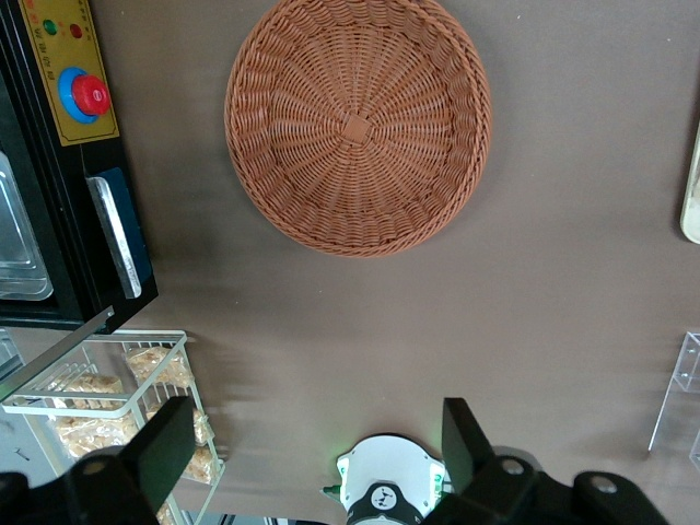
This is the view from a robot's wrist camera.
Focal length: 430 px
What is the current distance between the fingertips and the basket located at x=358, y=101? [m] No need to be exact.
=> 0.40 m.
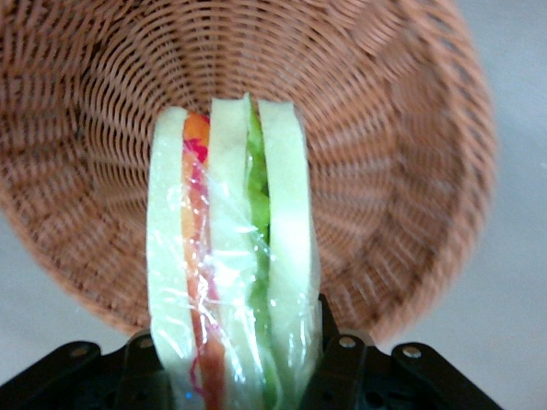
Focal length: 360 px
What is the current distance between the fingertips and the basket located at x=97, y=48? [m] No need to be exact.
=> 0.19 m.
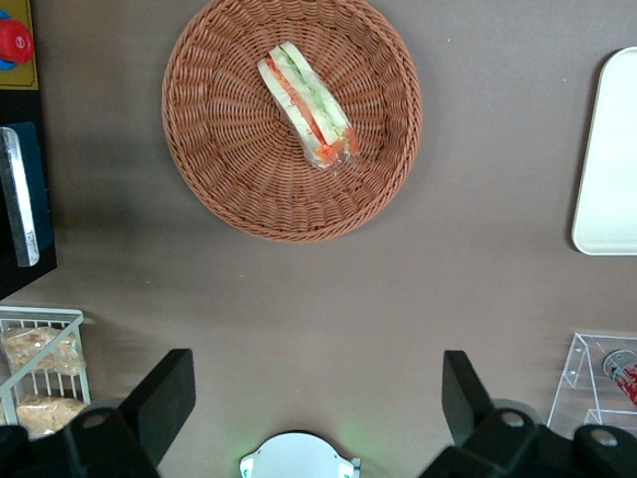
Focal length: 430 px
What is the current distance between the fingertips and the basket located at x=236, y=154? [m] No need to be exact.
=> 0.42 m.
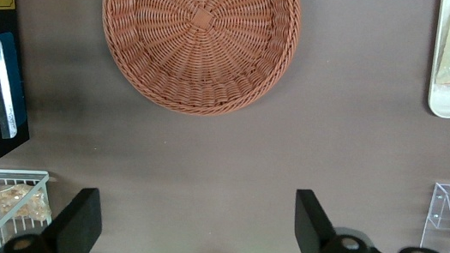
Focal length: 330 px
What is the current distance between the fingertips and the round reddish-brown wicker basket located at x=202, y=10? [m] No need to be exact.
=> 0.40 m.
